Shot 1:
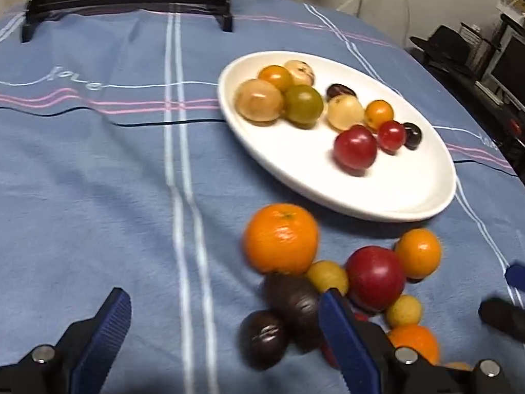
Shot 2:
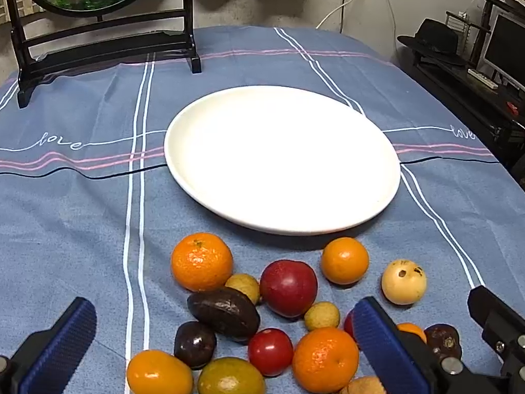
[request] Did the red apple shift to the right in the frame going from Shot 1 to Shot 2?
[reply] no
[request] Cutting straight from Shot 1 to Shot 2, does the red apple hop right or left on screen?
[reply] left
